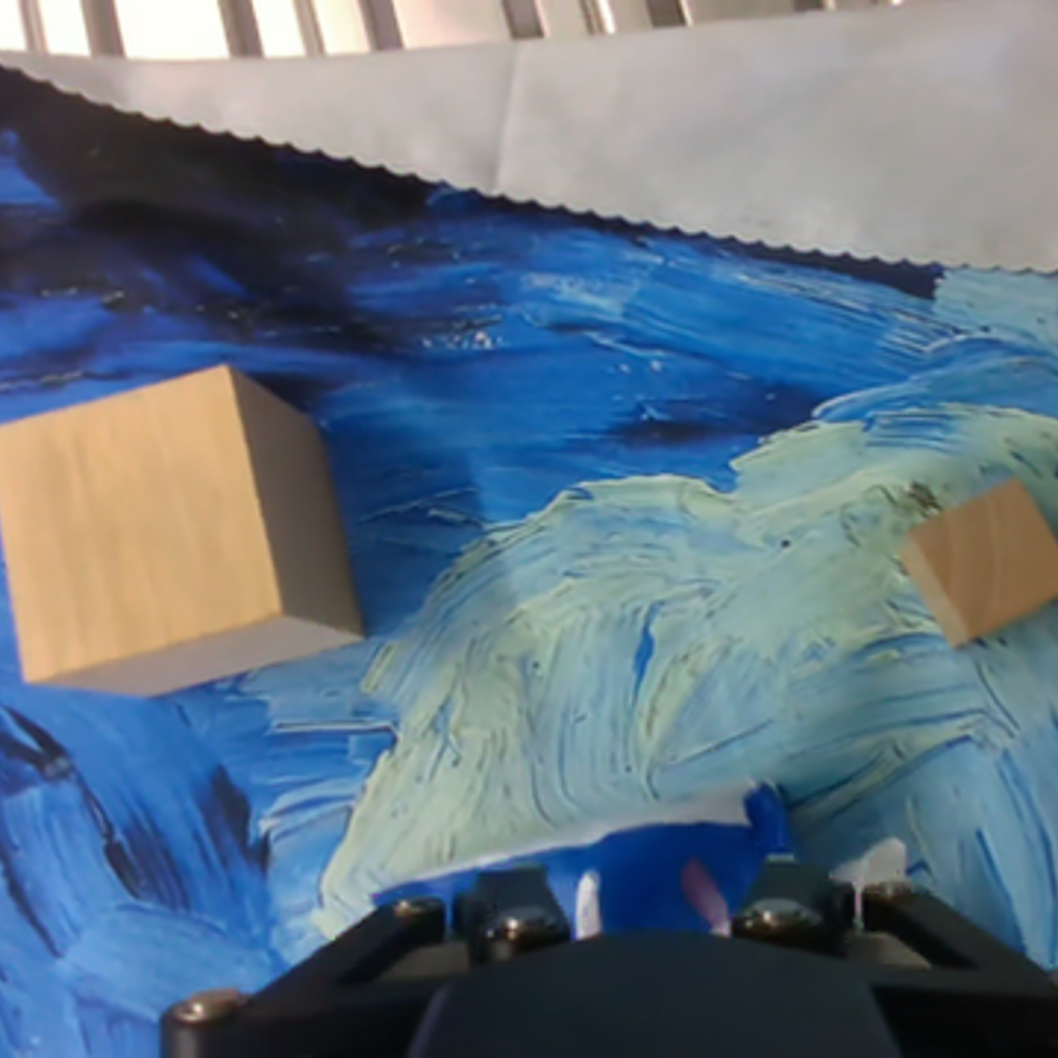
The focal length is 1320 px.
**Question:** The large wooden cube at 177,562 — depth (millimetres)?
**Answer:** The depth is 290 millimetres.

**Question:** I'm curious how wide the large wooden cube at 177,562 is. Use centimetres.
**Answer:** 7.5 centimetres

